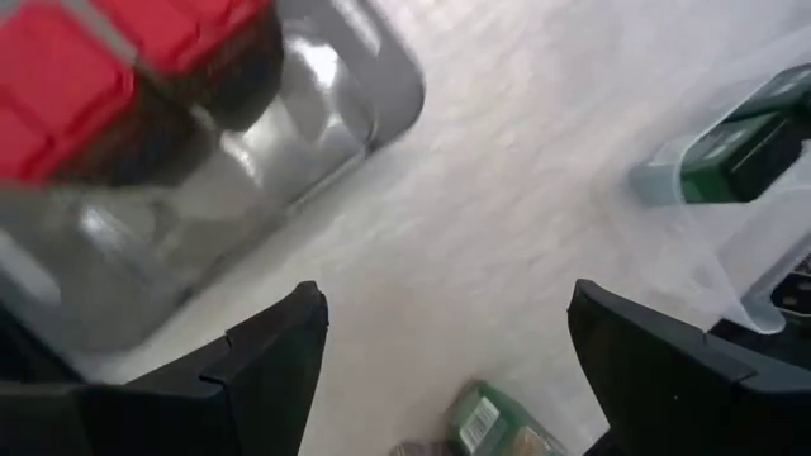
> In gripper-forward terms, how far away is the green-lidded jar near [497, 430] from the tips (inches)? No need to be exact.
3 in along the approach axis.
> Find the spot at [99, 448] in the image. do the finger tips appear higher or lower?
In the image, the finger tips appear higher than the spot at [99, 448].
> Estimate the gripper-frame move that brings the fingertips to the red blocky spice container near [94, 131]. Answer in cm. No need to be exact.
Move 15 cm left, 4 cm up and 8 cm forward.
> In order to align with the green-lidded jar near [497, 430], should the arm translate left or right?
Should be right.
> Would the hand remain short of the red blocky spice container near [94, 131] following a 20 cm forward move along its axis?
Nope.
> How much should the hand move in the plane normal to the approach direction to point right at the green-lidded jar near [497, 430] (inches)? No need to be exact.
To line the gripper up with the green-lidded jar near [497, 430] in its own frame, it should move 2 in right and 5 in down.
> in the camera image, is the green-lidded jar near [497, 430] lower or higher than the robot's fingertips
The green-lidded jar near [497, 430] is lower in the camera image.
